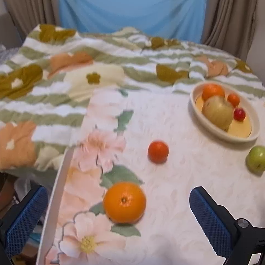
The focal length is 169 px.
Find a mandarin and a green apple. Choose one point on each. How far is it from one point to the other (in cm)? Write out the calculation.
Mandarin: at (158, 151), depth ≈ 27.1 cm
Green apple: at (257, 159), depth ≈ 23.8 cm
Difference across the image ≈ 20.0 cm
Depth difference = 27.1 − 23.8 = 3.3 cm
Total distance = √(difference across the image² + depth difference²) = √(20.0² + 3.3²) = 20.3 cm
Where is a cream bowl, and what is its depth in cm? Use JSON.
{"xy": [255, 124], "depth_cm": 31.7}
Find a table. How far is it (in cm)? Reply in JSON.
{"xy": [49, 245], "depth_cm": 19.6}
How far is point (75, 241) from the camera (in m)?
0.207
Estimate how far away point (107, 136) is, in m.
0.327
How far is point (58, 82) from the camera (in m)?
0.730
